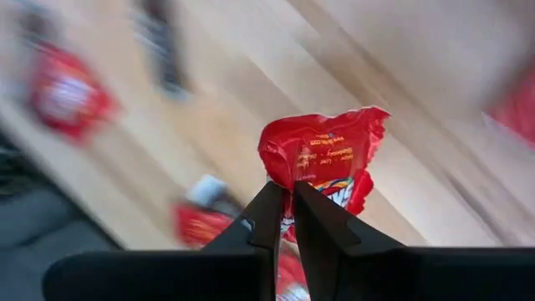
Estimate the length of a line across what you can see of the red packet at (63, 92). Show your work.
Actual size ≈ 7.3 cm
Opposite edges: (38, 66), (96, 126)
Apparent size = √((96 - 38)² + (126 - 66)²) = 83 px
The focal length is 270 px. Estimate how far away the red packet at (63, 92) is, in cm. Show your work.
Distance from the camera = focal length · actual size / apparent size = 270 · 7.3 / 83 = 23.7 cm
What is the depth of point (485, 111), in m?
0.151
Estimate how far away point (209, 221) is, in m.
0.237
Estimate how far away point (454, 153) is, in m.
0.164
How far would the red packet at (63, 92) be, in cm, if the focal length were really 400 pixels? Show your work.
Distance from the camera = focal length · actual size / apparent size = 400 · 7.3 / 83 = 35.2 cm
